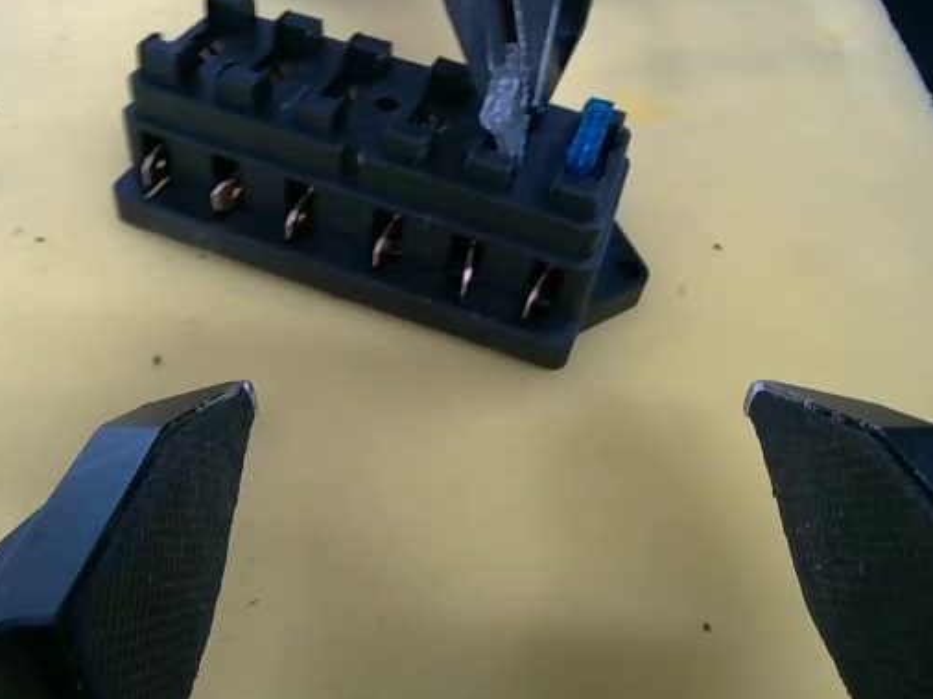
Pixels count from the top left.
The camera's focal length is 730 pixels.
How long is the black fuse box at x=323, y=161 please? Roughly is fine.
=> 10 cm end to end.
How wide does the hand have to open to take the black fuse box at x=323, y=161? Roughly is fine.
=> Looks like 5 cm.
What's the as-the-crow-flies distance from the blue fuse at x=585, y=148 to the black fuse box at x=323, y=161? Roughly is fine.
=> I'd say 5 cm.
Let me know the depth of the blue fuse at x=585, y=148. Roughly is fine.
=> 12 cm, roughly.
